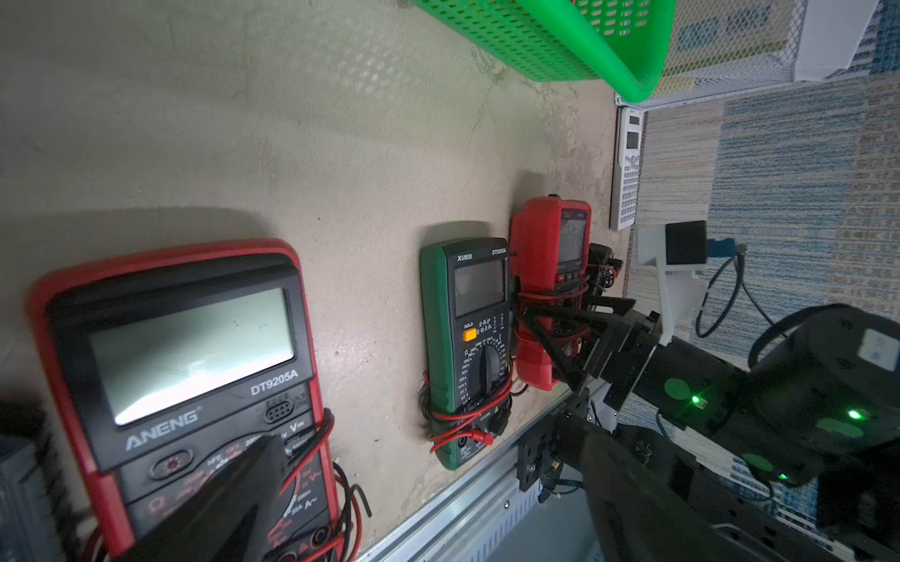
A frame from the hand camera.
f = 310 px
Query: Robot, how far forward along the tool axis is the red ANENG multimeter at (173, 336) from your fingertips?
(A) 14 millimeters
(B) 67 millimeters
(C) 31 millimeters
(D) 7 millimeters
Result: C
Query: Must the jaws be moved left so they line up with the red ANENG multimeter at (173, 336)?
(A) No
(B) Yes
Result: B
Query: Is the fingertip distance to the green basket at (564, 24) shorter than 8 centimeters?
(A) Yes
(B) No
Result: B
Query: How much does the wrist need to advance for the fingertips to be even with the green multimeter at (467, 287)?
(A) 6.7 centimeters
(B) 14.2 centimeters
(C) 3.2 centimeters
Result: B
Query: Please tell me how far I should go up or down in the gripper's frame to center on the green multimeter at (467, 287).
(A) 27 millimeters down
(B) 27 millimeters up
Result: A
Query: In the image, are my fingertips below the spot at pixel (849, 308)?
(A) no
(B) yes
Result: B
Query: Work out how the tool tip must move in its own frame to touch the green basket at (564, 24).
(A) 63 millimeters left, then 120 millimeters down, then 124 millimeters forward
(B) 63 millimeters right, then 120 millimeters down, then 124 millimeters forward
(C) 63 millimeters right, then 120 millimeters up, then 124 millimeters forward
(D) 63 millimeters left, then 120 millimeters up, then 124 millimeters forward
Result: C
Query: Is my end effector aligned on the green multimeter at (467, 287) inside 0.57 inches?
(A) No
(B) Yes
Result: A
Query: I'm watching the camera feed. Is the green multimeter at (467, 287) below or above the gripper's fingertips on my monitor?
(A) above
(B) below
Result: A
